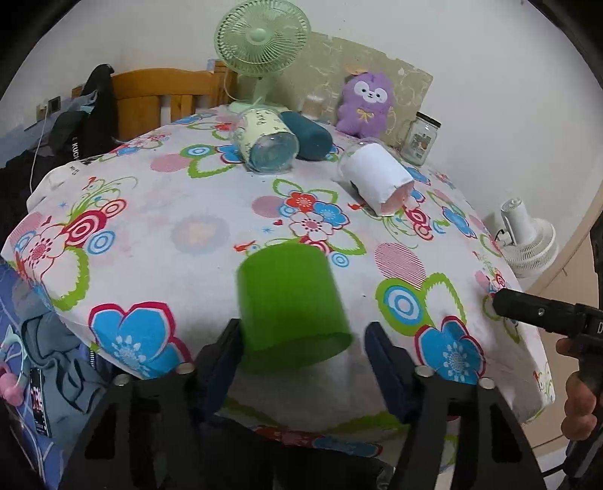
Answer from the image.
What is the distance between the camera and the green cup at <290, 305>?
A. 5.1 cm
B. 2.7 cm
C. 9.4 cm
C
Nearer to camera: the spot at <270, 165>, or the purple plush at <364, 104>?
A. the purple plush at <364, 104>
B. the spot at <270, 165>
B
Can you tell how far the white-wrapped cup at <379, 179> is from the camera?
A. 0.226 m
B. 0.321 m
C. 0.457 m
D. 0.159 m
A
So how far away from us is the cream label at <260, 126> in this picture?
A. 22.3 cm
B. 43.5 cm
A
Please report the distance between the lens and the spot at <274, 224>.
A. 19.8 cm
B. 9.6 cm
A
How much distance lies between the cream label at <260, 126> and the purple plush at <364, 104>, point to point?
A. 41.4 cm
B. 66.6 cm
A
